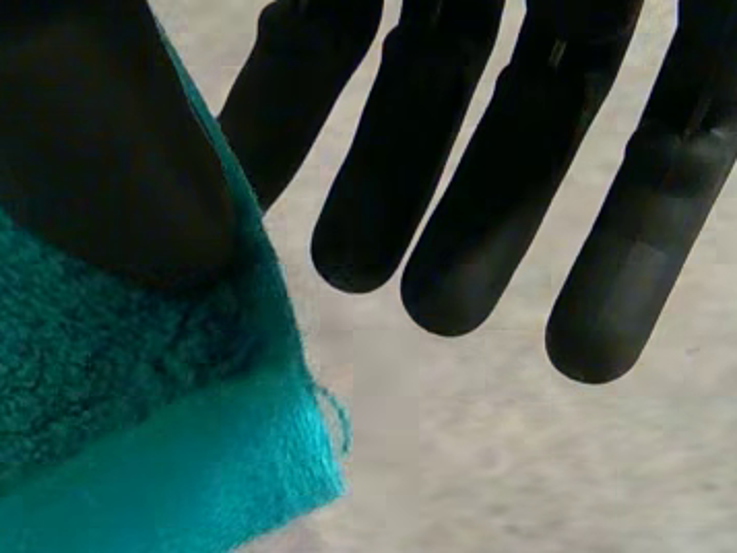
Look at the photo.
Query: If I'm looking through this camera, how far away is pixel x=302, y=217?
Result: ~75.0 cm.
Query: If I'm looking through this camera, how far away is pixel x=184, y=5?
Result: ~74.7 cm.
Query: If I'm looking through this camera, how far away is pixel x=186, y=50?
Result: ~75.4 cm.
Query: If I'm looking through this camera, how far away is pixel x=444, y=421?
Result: ~74.8 cm.
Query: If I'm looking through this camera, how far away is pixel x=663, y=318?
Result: ~69.4 cm.
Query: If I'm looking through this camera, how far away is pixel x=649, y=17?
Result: ~66.6 cm.
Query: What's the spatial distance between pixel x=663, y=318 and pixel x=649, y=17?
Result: ~24.3 cm.
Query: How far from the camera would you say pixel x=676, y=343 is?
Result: ~69.5 cm.
